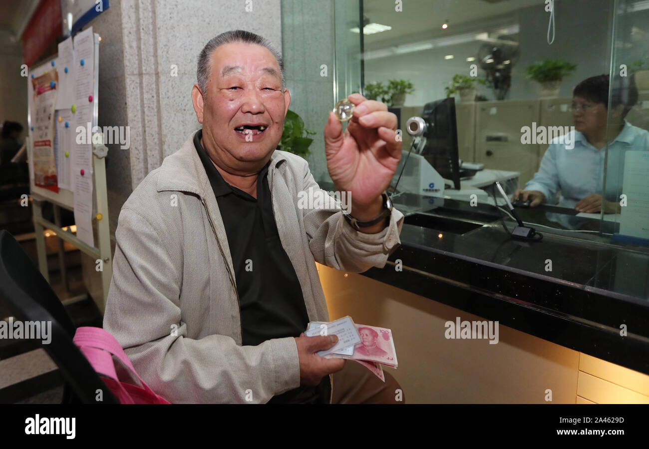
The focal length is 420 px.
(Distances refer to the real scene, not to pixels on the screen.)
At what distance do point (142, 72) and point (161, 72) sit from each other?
0.10 m

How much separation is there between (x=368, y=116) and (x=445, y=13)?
2380 mm

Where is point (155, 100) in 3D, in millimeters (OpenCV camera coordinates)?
(-915, -668, 2279)

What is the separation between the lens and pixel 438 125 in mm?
2350

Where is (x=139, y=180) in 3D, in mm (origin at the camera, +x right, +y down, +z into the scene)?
(-1005, -241, 2289)

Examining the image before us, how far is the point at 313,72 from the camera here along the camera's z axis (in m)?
3.12

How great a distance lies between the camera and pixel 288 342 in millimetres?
1174

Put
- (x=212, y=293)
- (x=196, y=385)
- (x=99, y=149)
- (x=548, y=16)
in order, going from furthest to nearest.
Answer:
(x=548, y=16) → (x=99, y=149) → (x=212, y=293) → (x=196, y=385)

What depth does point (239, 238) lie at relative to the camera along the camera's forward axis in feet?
4.55

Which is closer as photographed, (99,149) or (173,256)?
(173,256)

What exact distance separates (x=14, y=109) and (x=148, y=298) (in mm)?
7916

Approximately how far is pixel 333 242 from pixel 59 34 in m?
2.87

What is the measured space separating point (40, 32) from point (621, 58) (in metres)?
4.01

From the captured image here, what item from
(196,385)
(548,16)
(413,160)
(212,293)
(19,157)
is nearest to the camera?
(196,385)

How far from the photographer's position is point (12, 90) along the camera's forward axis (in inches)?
277

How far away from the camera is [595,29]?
2.72 metres

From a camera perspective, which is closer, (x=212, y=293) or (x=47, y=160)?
(x=212, y=293)

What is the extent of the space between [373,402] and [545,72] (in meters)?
2.48

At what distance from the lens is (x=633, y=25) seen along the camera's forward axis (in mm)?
1763

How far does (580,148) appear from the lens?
243 cm

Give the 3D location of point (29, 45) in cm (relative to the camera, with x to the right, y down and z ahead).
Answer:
(-260, -158, 372)

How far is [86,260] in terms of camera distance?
3.86m
